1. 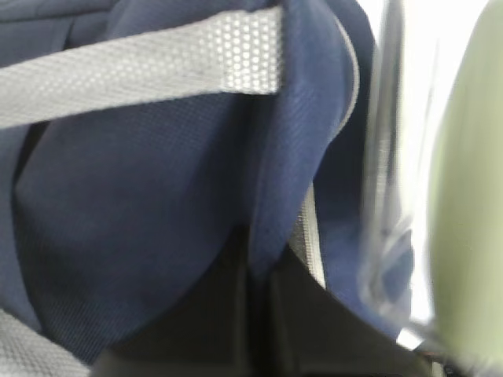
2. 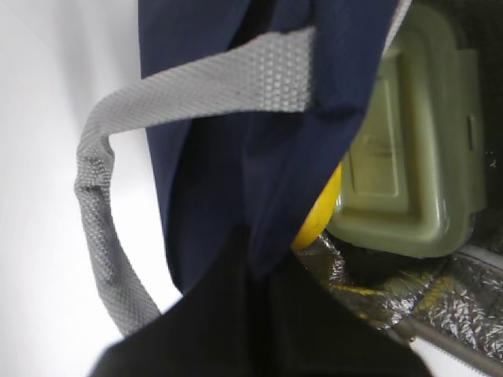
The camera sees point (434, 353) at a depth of 14 in.
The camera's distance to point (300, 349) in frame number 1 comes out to 2 in.
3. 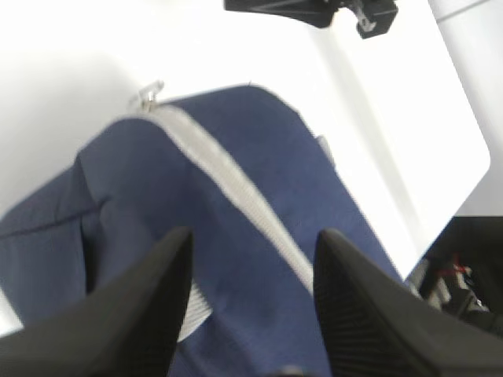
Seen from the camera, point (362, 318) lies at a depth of 3 in.
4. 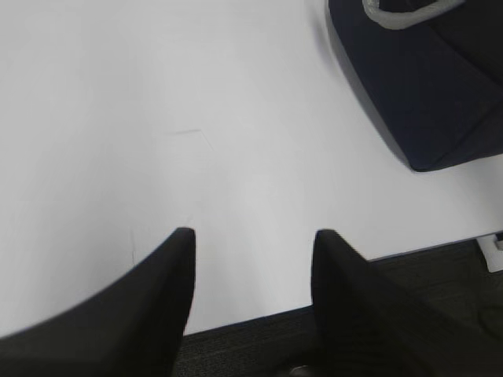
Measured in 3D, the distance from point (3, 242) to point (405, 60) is 15 in.
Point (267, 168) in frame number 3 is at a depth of 7 in.
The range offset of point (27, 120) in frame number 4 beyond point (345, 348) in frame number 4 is 12 in.
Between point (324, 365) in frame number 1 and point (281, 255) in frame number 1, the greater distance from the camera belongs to point (281, 255) in frame number 1.
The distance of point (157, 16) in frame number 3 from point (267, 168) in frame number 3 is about 11 in.
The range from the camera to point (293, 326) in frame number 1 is 3 in.
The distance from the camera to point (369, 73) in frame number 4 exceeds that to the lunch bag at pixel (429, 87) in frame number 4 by 3 in.
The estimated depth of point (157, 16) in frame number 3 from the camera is 15 in.
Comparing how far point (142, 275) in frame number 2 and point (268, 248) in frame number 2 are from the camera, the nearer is point (268, 248) in frame number 2.
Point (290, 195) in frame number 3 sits 7 in from the camera.
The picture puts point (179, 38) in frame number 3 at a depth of 16 in.
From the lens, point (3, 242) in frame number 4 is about 13 in away.
